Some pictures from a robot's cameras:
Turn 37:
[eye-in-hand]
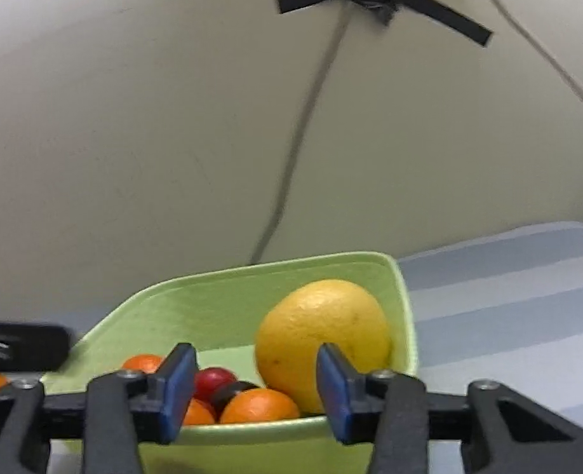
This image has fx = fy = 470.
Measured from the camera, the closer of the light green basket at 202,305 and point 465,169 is the light green basket at 202,305.
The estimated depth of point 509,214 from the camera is 16.8 inches.
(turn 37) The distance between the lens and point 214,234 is 17.6 inches.
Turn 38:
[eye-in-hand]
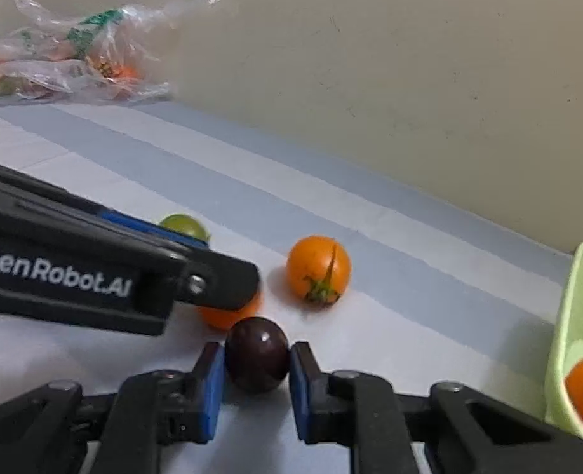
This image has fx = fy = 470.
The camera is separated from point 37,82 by 16.0 inches.
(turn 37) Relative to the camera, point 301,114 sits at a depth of 16.2 inches.
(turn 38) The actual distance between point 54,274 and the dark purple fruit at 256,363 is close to 2.9 inches.
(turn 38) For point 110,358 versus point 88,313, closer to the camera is point 88,313.
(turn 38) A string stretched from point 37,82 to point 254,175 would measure 10.1 inches.
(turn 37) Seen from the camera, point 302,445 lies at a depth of 5.7 inches.
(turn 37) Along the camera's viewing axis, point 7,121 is 16.7 inches out.
